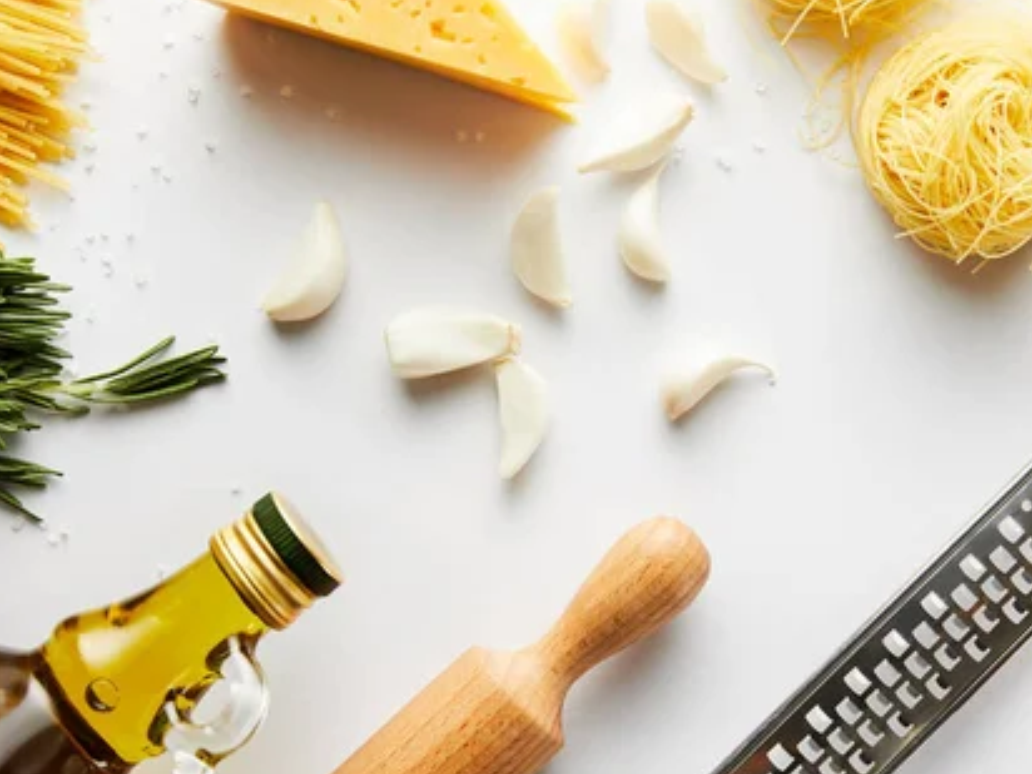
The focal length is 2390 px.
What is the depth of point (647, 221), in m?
0.664
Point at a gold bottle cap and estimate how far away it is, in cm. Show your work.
Pixel: (276, 562)
Opposite edges: (241, 519), (309, 604)
Apparent span = √((309 − 241)² + (604 − 519)²) = 109 px
True span ≈ 2.6 cm
Distance = focal length × true span / apparent span = 2390 × 2.6 / 109 = 57.0 cm
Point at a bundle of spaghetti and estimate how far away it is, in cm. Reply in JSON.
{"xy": [978, 136], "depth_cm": 64.6}
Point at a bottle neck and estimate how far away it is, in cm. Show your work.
Pixel: (151, 657)
Opposite edges: (76, 712), (236, 589)
Apparent span = √((236 − 76)² + (712 − 589)²) = 202 px
True span ≈ 4.9 cm
Distance = focal length × true span / apparent span = 2390 × 4.9 / 202 = 58.0 cm
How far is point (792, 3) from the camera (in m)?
0.663
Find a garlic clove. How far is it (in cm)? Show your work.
Pixel: (447, 341)
Opposite edges: (387, 346), (519, 336)
Apparent span = √((519 − 387)² + (346 − 336)²) = 132 px
True span ≈ 3.7 cm
Distance = focal length × true span / apparent span = 2390 × 3.7 / 132 = 67.0 cm
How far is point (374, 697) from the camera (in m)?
0.665
